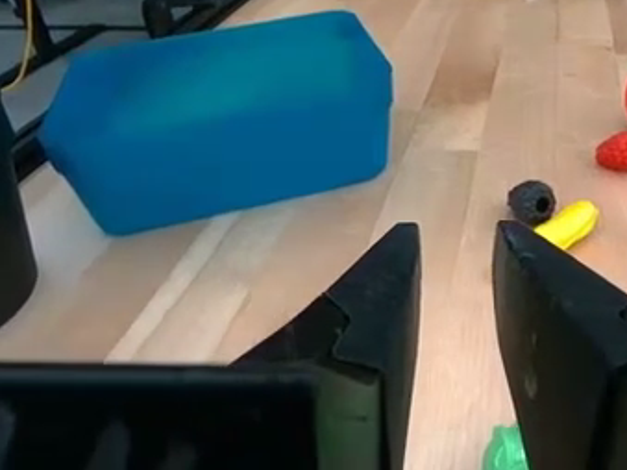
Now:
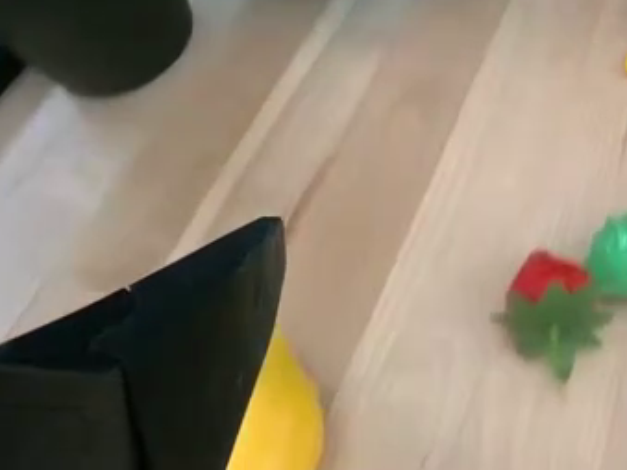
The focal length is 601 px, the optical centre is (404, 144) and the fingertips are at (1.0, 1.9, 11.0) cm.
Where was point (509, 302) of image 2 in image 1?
out of view
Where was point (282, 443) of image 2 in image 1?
out of view
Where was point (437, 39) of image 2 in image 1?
[306, 267]
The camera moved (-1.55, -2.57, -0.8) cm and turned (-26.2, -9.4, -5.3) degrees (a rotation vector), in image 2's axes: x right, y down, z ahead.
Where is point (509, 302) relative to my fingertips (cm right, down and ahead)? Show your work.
In image 1: out of view, so can't triangulate
Depth by eye ≈ 20.6 cm
Right of the camera = (x - centre x) × depth / focal length = (509 - 404) × 20.6 / 601 = 3.6 cm
Down from the camera = (y - centre y) × depth / focal length = (302 - 144) × 20.6 / 601 = 5.4 cm
Offset = (right, down, depth) - fingertips = (3.6, 5.4, 20.6) - (1.0, 1.9, 11.0) = (2.6, 3.5, 9.6) cm
Between the fingers? no
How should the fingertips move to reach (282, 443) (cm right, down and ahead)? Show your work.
In image 1: out of view, so can't triangulate
Depth by eye ≈ 18.0 cm
Right of the camera = (x - centre x) × depth / focal length = (282 - 404) × 18.0 / 601 = -3.7 cm
Down from the camera = (y - centre y) × depth / focal length = (443 - 144) × 18.0 / 601 = 9.0 cm
Offset = (right, down, depth) - fingertips = (-3.7, 9.0, 18.0) - (1.0, 1.9, 11.0) = (-4.7, 7.1, 7.0) cm
Between the fingers? no
